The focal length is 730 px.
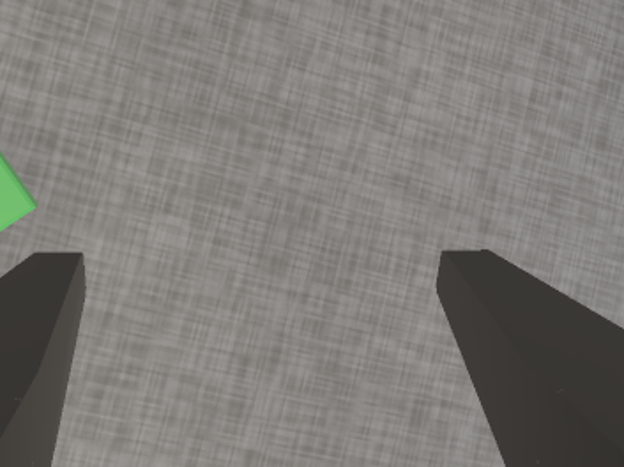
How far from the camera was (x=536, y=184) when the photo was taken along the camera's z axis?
28.7 cm

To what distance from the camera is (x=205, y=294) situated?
0.811 feet

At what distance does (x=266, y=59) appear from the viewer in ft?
0.81

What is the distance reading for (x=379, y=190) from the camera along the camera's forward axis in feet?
0.87

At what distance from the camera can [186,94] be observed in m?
0.24

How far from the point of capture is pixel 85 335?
0.23 metres

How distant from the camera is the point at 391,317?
27.1cm
